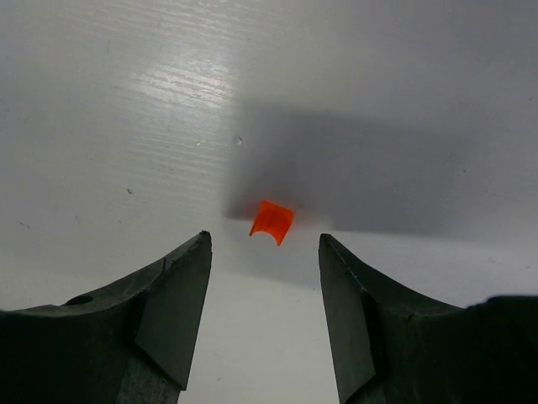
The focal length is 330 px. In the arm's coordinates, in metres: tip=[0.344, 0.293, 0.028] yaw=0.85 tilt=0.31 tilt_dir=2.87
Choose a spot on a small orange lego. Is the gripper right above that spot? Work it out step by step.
Small orange lego: at (273, 219)
Spot straight below the gripper: (267, 227)
Gap right in the picture: about 0.002 m
Gap up in the picture: about 0.003 m
Picture right, in the arm's axes = (cos(yaw), sin(yaw)) = (cos(0.85), sin(0.85)) = (0.660, 0.751)
Picture up, in the arm's axes = (-sin(yaw), cos(yaw)) = (-0.751, 0.660)
Move = gap right * picture right + gap up * picture up = 0.002 * (0.660, 0.751) + 0.003 * (-0.751, 0.660) = (-0.001, 0.003) m
Target = tip + move = (0.344, 0.293) + (-0.001, 0.003) = (0.343, 0.296) m
Distance to move = sqrt((-0.001)^2 + 0.003^2) = 0.003 m
Lined up (within 0.02 m)? 0.003 < 0.02, so yes
